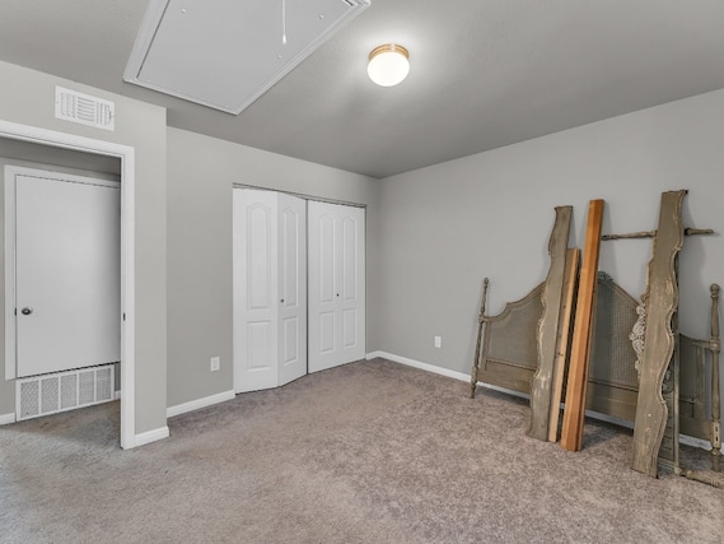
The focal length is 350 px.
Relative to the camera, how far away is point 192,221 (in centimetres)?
307

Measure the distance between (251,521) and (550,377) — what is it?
229 centimetres

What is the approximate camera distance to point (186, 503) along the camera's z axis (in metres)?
1.85

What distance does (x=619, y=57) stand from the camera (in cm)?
202

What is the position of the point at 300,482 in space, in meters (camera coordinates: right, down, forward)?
(-0.36, 1.24, 2.05)

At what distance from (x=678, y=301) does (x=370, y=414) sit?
95.0 inches

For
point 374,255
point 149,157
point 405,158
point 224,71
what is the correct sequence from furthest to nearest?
point 374,255, point 405,158, point 149,157, point 224,71

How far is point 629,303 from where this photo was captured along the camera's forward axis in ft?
8.97

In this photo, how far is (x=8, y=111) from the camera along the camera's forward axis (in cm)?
196

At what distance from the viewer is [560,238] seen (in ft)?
10.0

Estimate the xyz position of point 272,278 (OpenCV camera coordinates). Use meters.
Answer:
(-0.94, 0.07, 3.63)

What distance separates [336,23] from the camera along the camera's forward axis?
1.64 m

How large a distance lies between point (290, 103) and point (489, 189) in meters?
2.18

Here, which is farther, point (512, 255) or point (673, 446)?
point (512, 255)

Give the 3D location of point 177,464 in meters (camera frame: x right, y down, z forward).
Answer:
(-1.19, 1.23, 2.20)

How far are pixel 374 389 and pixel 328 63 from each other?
290 cm

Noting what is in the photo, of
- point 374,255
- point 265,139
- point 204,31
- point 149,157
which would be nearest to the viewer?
point 204,31

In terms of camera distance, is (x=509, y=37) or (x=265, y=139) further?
(x=265, y=139)

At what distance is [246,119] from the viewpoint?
2763 millimetres

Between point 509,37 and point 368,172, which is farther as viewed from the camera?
point 368,172

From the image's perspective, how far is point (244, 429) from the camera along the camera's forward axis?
268cm

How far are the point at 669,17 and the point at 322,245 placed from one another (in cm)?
329

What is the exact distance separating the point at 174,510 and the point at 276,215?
8.51 feet
